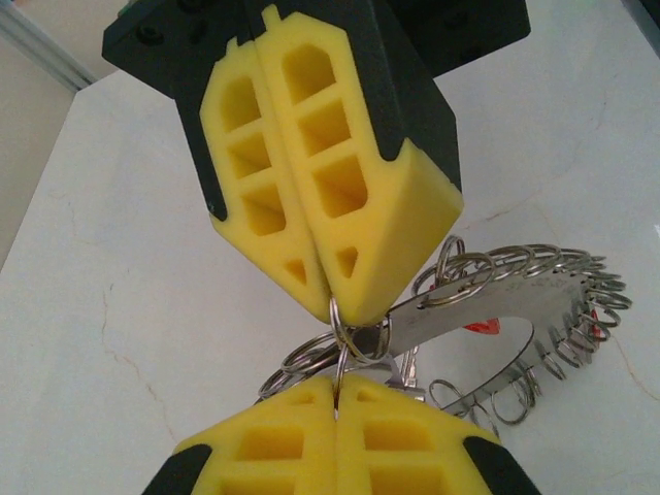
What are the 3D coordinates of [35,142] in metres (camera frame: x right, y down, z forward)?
(-0.462, -0.163, 0.628)

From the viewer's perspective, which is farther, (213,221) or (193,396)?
(193,396)

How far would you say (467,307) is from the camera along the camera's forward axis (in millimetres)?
124

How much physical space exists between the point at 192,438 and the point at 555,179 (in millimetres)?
255

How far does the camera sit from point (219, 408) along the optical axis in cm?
28.2

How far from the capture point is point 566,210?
0.238m

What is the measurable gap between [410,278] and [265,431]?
0.043m

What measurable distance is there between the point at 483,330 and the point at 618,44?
22.0cm

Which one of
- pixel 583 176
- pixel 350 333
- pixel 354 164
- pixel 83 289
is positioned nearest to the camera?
pixel 354 164

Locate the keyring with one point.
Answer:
(484, 305)

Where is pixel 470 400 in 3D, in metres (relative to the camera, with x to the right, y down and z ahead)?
(0.074, 0.081, 0.213)

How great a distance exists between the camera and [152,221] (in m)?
0.418

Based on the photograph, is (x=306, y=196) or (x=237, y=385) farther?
(x=237, y=385)

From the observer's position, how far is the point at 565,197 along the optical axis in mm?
242

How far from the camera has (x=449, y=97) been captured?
1.040ft

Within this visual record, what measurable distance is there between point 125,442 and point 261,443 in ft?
0.975

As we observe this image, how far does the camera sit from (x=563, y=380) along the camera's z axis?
0.201m

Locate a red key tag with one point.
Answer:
[480, 327]

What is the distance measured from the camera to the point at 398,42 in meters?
0.077
